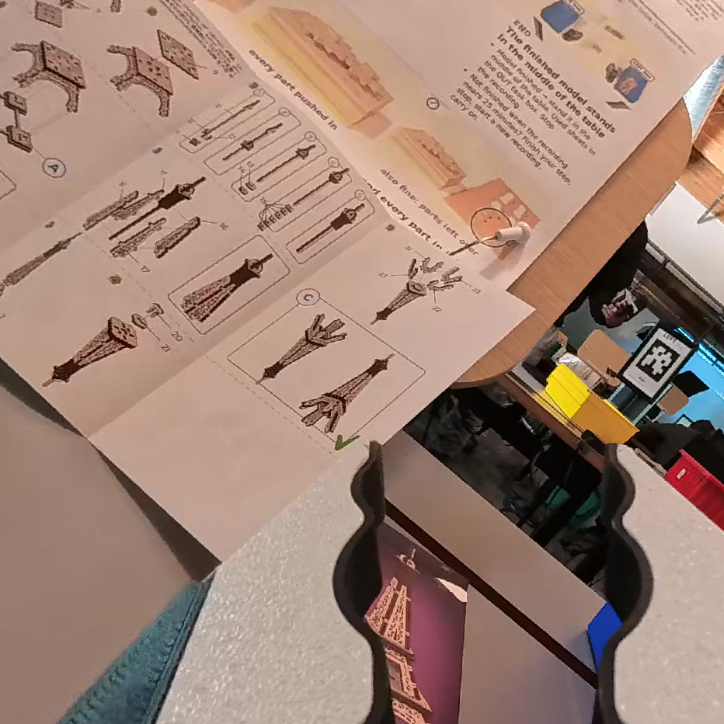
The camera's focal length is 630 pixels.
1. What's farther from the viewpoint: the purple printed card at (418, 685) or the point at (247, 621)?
purple printed card at (418, 685)
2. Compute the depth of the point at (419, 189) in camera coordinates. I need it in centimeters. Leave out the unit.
34.4
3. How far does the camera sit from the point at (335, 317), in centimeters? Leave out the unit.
28.3
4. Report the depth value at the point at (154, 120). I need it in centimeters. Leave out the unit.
32.2
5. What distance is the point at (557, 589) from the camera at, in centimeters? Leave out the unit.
43.5
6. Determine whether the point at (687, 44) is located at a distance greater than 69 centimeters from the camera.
no
